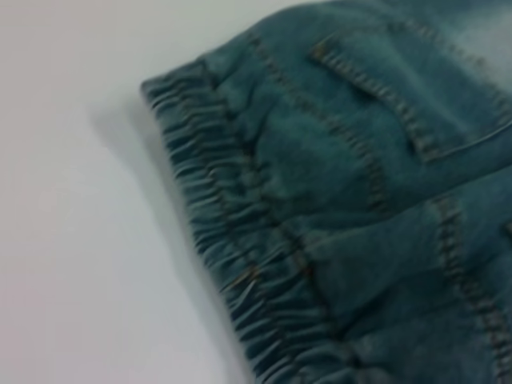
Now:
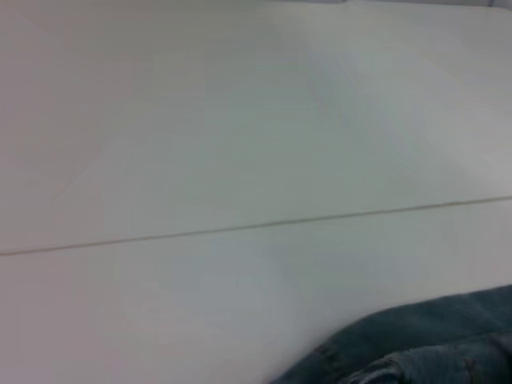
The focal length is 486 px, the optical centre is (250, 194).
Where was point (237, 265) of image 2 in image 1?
out of view
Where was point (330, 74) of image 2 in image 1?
out of view
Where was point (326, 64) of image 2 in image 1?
out of view
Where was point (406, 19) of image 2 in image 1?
out of view
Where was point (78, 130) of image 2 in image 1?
out of view
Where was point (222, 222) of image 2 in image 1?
out of view
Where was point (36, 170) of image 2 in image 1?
out of view
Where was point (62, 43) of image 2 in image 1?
out of view
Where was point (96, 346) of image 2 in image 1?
[37, 16]
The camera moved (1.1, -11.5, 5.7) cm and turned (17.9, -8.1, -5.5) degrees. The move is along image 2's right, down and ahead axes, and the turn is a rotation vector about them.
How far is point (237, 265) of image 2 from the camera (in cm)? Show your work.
Match in image 1: out of view, so can't triangulate
Depth ≈ 37.6 cm
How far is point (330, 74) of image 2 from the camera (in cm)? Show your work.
Match in image 1: out of view, so can't triangulate
Depth ≈ 68.8 cm
